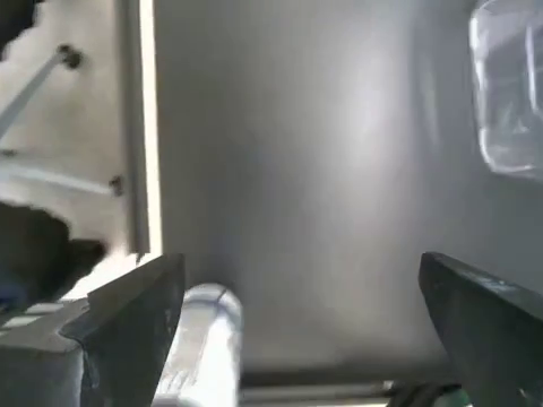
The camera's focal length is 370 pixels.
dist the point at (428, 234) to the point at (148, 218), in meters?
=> It's about 0.226 m.
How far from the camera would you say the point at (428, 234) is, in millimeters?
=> That's 300 mm.
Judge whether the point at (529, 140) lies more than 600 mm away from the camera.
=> no
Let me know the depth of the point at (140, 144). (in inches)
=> 11.1 in from the camera.
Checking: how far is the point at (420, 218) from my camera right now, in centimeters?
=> It's 29.9 cm away.
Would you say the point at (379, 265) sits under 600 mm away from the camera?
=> yes
